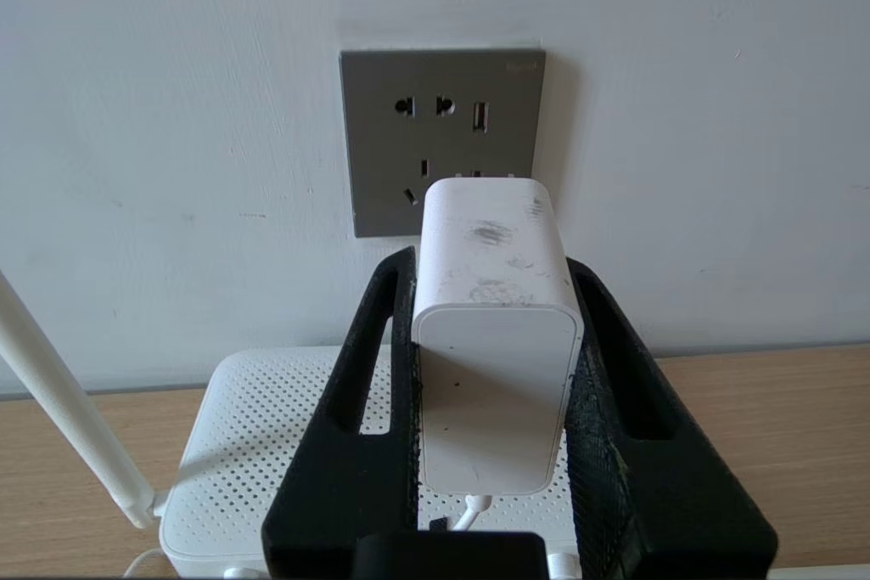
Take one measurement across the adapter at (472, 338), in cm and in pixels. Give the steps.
Real size ≈ 3.0 cm
Edges: (412, 338), (581, 338)
Apparent size = 581 - 412 = 169 px
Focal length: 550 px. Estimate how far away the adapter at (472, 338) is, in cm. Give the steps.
Distance from the camera = focal length × real size / apparent size = 550 × 3.0 / 169 = 9.8 cm
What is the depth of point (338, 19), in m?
0.220
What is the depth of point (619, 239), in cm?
30.0
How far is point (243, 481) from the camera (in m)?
0.249
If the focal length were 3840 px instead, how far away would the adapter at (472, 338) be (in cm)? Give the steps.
Distance from the camera = focal length × real size / apparent size = 3840 × 3.0 / 169 = 68.2 cm
